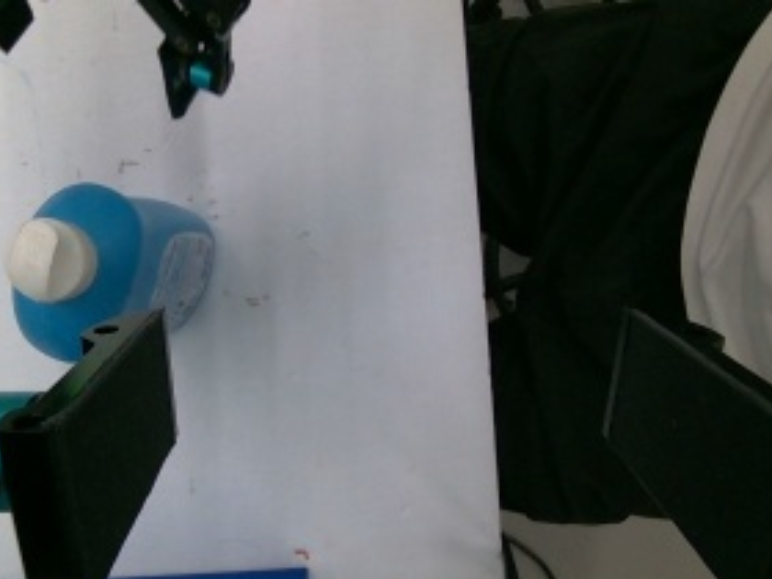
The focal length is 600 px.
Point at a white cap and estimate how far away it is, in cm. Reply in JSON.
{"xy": [53, 260], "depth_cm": 22.7}
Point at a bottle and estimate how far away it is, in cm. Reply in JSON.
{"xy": [108, 255], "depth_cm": 25.3}
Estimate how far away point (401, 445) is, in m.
0.434
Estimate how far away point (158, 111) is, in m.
0.415
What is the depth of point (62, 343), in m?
0.268
